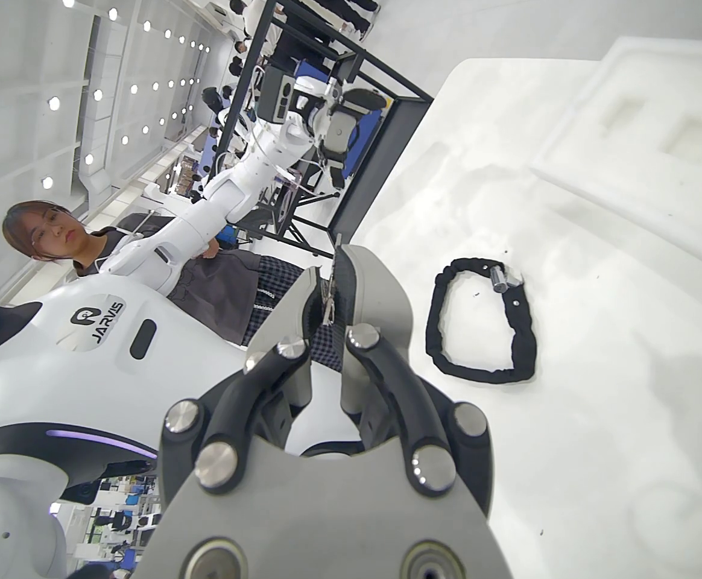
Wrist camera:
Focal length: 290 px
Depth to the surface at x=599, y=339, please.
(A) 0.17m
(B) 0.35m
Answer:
B
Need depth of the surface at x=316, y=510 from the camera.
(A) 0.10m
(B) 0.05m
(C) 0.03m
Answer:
B
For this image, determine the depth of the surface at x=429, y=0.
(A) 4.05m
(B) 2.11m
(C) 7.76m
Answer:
B
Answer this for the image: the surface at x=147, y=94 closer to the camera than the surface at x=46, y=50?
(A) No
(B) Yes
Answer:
A
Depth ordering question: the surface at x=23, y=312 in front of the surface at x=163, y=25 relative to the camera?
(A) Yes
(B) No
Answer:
A
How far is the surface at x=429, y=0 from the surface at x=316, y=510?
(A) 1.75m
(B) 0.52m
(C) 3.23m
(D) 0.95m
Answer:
C
